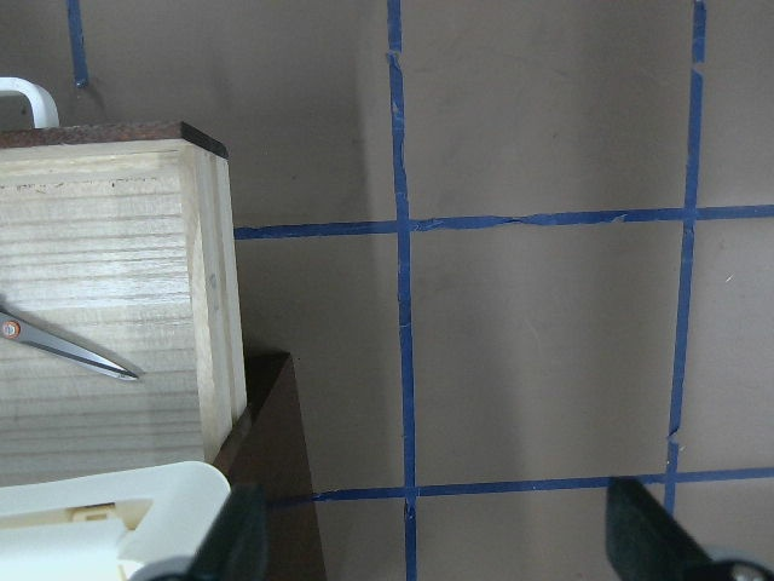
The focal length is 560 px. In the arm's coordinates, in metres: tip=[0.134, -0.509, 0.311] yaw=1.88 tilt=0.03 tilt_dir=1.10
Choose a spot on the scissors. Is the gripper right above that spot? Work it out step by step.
Scissors: pixel (15, 329)
Spot straight below the gripper: (396, 309)
Gap right in the picture ≈ -0.239 m
Gap up in the picture ≈ 0.015 m, ignoring height (the point only appears below the landing spot because of the viewpoint)
Picture right, in the arm's axes = (cos(yaw), sin(yaw)) = (cos(1.88), sin(1.88)) = (-0.304, 0.953)
Picture up, in the arm's axes = (-sin(yaw), cos(yaw)) = (-0.953, -0.304)
Move = gap right * picture right + gap up * picture up = -0.239 * (-0.304, 0.953) + 0.015 * (-0.953, -0.304) = (0.058, -0.232) m
Goal = tip + move = (0.134, -0.509) + (0.058, -0.232) = (0.192, -0.741) m
Distance to move = sqrt(0.058^2 + (-0.232)^2) = 0.239 m
Lined up (within 0.02 m)? 0.239 >= 0.02, so no
